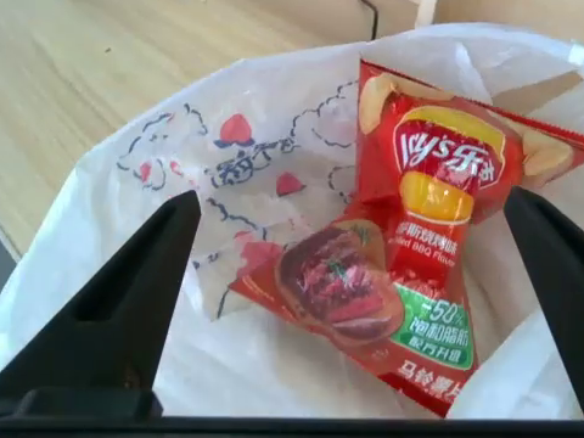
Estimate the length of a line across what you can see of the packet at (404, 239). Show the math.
Actual size ≈ 17.3 cm
Edge pixels: (340, 349), (483, 104)
Size in the image = √((483 − 340)² + (349 − 104)²) = 284 px
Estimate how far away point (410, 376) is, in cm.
19.9
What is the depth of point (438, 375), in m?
0.196
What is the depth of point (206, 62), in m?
0.438
